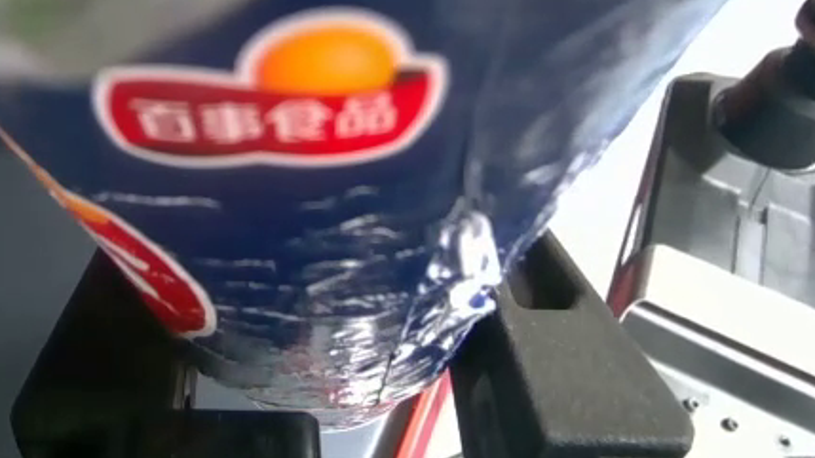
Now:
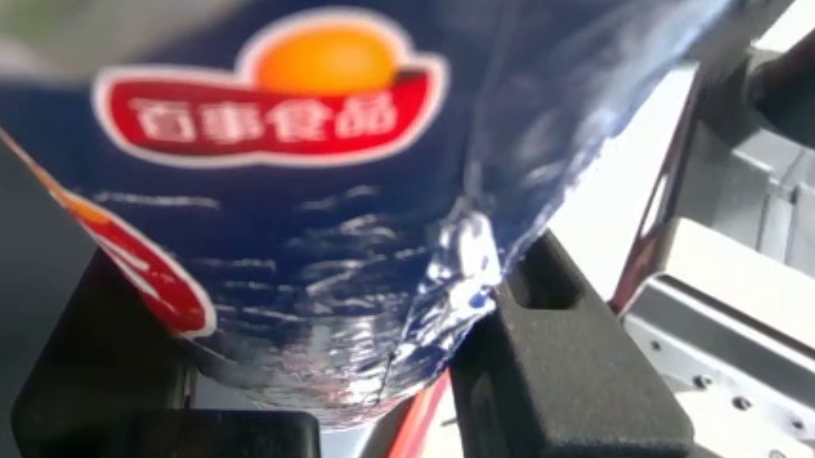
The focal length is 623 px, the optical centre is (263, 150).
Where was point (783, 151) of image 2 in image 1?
[750, 173]
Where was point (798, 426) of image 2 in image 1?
[786, 444]
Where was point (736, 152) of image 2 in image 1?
[705, 178]
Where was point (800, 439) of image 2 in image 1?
[788, 457]
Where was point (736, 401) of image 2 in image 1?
[724, 423]
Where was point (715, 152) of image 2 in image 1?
[686, 179]
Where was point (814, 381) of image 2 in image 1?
[798, 399]
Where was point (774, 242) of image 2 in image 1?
[748, 263]
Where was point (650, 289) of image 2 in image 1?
[632, 315]
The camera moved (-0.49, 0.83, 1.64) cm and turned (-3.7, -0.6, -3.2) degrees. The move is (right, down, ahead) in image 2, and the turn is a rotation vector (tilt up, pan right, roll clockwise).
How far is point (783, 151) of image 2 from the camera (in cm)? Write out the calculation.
Match in image 1: (750, 173)
Lens distortion: too large to triangulate
Estimated depth ~ 42.9 cm
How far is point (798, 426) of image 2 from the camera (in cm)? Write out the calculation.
Match in image 1: (786, 444)
Lens distortion: too large to triangulate
Estimated depth ~ 36.0 cm
